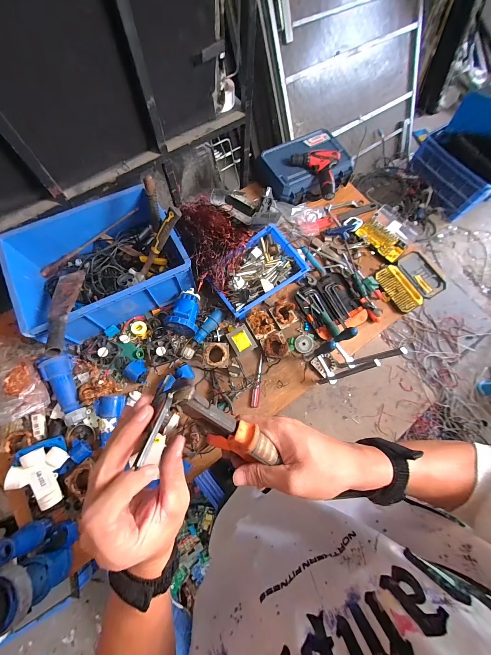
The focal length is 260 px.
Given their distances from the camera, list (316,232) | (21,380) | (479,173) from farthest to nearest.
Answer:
(479,173) > (316,232) > (21,380)

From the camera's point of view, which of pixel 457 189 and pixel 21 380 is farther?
pixel 457 189

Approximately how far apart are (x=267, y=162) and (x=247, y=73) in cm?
26.8

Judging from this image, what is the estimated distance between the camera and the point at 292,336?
0.916 metres

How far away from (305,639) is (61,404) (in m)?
0.763

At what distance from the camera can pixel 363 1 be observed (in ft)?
5.090

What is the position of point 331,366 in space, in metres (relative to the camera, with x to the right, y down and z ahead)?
(0.296, 0.133, 0.883)

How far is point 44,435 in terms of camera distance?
73.1cm

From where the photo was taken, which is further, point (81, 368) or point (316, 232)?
point (316, 232)

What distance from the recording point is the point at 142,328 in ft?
2.791

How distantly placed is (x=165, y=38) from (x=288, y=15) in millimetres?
1153

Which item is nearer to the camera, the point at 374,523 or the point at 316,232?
the point at 374,523

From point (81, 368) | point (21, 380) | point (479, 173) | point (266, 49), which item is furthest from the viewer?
point (479, 173)

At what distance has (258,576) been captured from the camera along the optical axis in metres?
0.306

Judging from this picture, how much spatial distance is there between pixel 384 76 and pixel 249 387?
2.503 meters

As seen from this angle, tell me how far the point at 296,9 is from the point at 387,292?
157.9 centimetres

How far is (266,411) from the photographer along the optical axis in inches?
32.69

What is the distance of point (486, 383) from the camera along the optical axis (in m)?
1.687

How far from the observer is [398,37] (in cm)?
181.6

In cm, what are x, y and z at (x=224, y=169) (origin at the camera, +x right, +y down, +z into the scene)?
(-12.0, -88.6, 143.9)

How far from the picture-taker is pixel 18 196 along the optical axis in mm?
762

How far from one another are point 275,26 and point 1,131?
1.508 metres

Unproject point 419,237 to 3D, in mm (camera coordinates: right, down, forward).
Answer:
(1475, -765, 2171)
